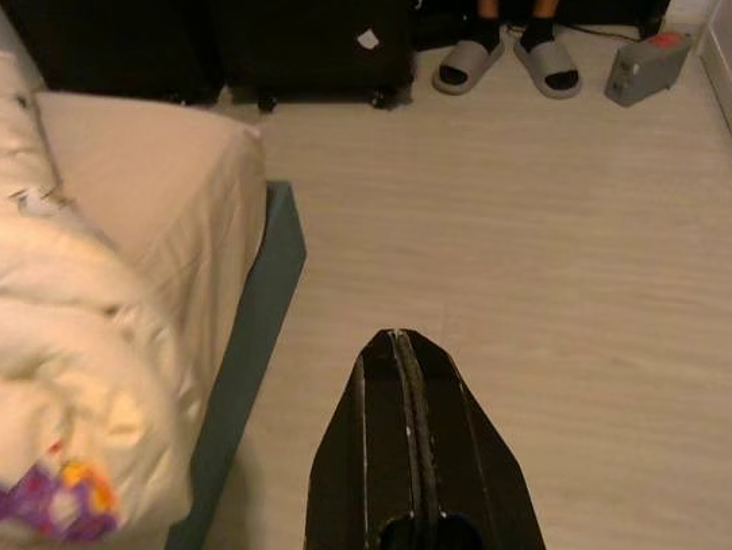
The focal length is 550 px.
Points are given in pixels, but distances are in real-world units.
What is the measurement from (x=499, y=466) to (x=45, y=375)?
1.411 ft

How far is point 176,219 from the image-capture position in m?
0.644

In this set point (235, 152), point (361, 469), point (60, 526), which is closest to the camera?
point (361, 469)

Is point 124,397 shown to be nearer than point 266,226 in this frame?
Yes

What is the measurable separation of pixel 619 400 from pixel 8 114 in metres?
0.950

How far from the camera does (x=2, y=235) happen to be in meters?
0.448

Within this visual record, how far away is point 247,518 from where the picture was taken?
807 mm

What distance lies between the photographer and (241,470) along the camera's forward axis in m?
0.845

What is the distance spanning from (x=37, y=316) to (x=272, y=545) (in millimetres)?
516

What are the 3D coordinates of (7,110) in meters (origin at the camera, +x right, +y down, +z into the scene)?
(-0.450, -0.207, 0.684)

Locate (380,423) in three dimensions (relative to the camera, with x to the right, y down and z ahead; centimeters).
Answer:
(0.2, 2.0, 7.6)

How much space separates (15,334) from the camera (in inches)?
16.62

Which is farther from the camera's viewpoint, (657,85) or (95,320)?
(657,85)

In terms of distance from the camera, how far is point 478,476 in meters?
0.072

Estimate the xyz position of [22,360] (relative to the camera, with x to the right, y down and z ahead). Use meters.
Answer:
(-0.261, 0.065, 0.414)

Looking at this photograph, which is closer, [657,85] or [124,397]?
[124,397]

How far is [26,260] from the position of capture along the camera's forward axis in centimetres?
44.4

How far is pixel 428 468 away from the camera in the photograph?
0.071 metres

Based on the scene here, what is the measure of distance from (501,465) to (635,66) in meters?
1.433

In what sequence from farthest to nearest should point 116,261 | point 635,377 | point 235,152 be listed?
point 635,377 → point 235,152 → point 116,261

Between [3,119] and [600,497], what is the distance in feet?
3.047

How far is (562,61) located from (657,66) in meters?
0.209

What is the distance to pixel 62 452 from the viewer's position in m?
0.403
